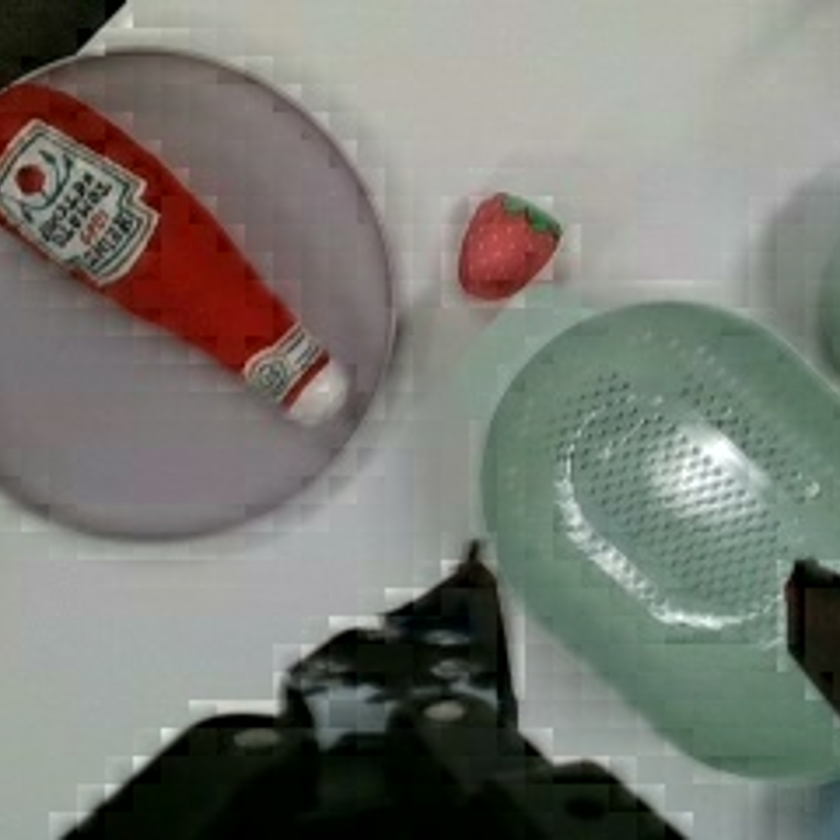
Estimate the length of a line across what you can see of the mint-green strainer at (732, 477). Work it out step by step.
Real size ~ 17.9 cm
Edges: (576, 649), (822, 380)
Apparent size = sqrt((822 - 576)**2 + (649 - 380)**2) = 365 px
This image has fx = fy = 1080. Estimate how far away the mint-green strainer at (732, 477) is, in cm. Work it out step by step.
Depth = focal length * real size / apparent size = 1080 * 17.9 / 365 = 53.0 cm
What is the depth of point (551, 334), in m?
0.581
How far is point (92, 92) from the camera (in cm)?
53.7
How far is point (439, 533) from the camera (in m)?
0.579
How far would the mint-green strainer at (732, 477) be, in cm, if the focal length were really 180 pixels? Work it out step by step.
Depth = focal length * real size / apparent size = 180 * 17.9 / 365 = 8.8 cm
